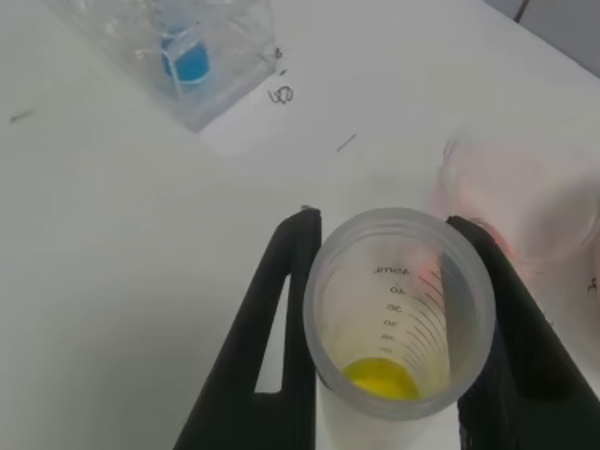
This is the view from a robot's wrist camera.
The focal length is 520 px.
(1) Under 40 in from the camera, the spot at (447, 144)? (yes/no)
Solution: Yes.
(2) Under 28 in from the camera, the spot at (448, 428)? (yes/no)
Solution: Yes.
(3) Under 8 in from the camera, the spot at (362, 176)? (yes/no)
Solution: No.
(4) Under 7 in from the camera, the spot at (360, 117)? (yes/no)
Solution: No.
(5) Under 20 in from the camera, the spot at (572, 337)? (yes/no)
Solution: Yes.
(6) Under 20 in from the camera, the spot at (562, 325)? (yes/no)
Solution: Yes.
